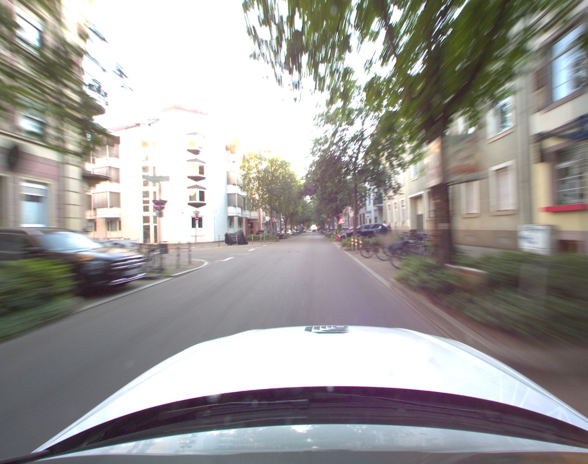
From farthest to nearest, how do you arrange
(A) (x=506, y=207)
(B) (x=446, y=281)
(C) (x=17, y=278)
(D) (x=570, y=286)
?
(A) (x=506, y=207)
(C) (x=17, y=278)
(B) (x=446, y=281)
(D) (x=570, y=286)

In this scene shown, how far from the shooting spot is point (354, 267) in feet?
32.4

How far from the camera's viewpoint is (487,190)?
11914 mm

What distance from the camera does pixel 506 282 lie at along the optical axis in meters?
4.06

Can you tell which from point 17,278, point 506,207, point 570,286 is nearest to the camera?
point 570,286

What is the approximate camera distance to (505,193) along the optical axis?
429 inches

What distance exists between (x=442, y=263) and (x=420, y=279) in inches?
22.1

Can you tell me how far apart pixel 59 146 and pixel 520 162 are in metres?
14.9

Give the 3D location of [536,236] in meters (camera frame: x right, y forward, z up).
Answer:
(8.85, 8.79, -0.17)

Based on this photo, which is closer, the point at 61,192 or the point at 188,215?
the point at 61,192

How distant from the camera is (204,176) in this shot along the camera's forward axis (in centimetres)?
3006

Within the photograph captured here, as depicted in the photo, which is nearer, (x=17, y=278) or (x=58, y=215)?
(x=17, y=278)

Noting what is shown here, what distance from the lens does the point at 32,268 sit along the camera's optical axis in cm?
566

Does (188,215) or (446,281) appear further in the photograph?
(188,215)

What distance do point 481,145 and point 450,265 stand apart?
2188 millimetres

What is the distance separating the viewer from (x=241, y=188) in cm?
4026

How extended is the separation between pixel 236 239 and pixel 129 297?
19936 mm

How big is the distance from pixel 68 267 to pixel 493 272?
7.89 meters

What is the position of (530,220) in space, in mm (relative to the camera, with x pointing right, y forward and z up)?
(9246, 9395, 447)

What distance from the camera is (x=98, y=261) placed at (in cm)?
699

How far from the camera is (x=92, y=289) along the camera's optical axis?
6.99 meters

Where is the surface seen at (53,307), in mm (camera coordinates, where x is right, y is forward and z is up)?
(-4342, 5433, -1353)

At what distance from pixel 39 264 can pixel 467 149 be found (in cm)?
850
